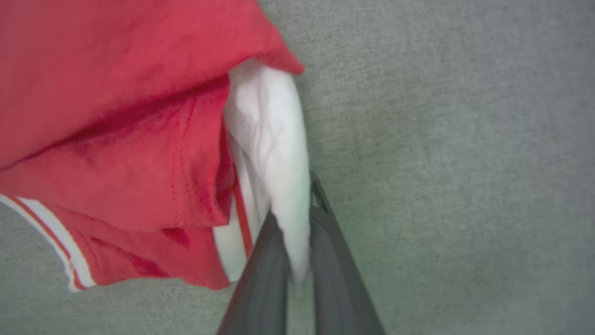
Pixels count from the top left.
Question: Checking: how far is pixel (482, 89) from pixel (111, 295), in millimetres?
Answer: Roughly 212 mm in a straight line.

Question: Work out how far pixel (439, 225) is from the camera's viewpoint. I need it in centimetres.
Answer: Looks like 10.7 cm.

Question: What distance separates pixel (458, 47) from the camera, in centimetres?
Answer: Approximately 10.4 cm.

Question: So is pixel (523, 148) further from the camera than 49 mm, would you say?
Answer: yes

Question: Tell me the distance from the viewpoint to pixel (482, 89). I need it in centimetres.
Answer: Roughly 10.4 cm.

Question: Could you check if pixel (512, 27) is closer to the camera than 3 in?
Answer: no

